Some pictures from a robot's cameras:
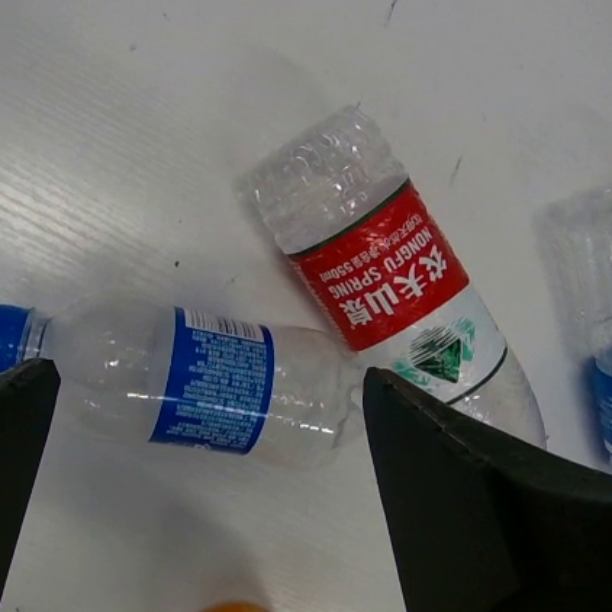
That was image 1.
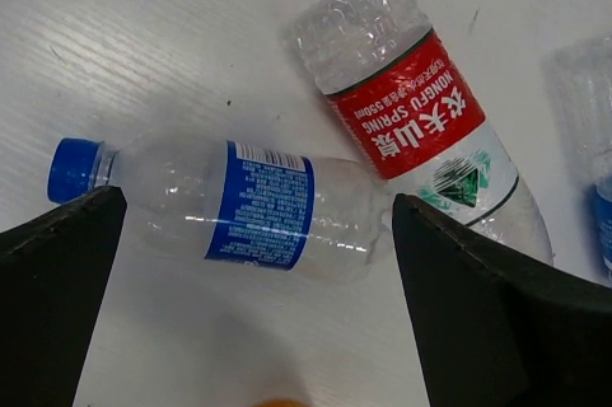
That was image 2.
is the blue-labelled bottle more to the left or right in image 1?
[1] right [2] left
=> 2
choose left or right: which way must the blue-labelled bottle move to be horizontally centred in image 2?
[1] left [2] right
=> 2
